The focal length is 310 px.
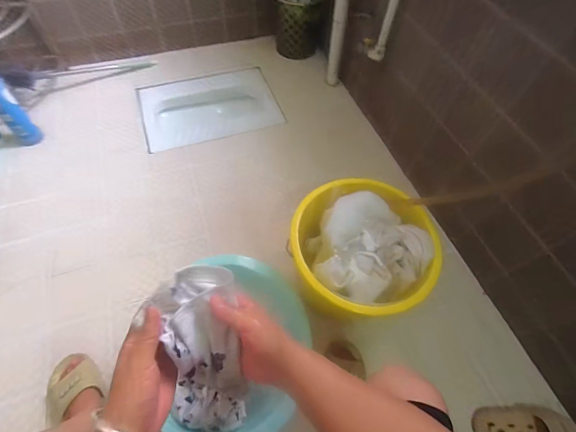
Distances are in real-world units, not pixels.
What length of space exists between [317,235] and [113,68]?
4.158ft

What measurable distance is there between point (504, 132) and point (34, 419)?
1313 mm

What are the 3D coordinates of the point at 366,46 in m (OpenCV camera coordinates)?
(0.292, -0.632, 1.172)

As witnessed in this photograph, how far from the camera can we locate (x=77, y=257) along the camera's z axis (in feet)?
3.058

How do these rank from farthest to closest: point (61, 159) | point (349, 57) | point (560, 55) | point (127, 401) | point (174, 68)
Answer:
point (174, 68) → point (349, 57) → point (61, 159) → point (560, 55) → point (127, 401)

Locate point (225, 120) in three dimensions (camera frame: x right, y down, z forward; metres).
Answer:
(-0.276, -0.424, 1.390)

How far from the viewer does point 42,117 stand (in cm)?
120.2

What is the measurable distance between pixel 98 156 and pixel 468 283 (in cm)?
131.7

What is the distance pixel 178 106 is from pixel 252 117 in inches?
12.86

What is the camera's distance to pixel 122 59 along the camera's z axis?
55.85 inches

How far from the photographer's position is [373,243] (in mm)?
690

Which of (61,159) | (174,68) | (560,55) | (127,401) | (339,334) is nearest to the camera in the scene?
(127,401)

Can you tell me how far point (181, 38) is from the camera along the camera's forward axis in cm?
144.5

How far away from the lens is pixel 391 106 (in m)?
1.161

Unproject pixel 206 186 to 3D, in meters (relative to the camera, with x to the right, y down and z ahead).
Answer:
(-0.290, -0.105, 1.118)

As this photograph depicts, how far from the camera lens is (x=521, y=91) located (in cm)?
68.1

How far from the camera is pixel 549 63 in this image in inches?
23.70

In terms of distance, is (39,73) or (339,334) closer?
(339,334)

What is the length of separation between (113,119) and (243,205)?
66.9 cm

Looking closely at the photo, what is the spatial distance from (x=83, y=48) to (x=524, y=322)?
6.081 ft

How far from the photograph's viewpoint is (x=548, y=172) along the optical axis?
657mm

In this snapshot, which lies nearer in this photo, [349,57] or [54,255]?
[54,255]

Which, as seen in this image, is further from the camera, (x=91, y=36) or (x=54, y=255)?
(x=91, y=36)
